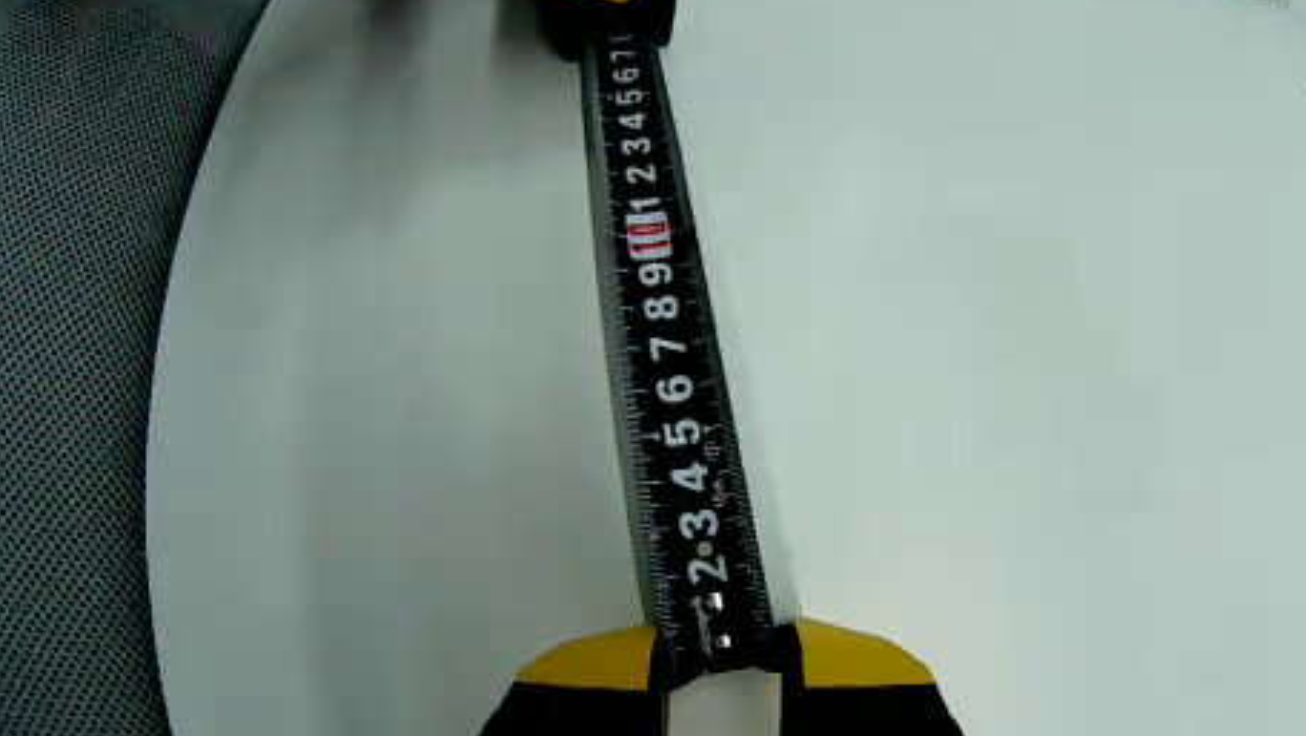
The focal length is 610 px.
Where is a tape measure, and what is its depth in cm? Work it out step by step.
Position in the image: (677, 439)
Edge pixels: (614, 366), (718, 346)
Size in pixels = sqrt((718 - 614)**2 + (366 - 346)**2) = 106 px
Physical size ~ 2.3 cm
Depth = focal length * physical size / size in pixels = 610 * 2.3 / 106 = 13.2 cm
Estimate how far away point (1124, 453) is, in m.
0.138
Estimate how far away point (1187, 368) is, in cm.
14.6
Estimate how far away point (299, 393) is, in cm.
14.8
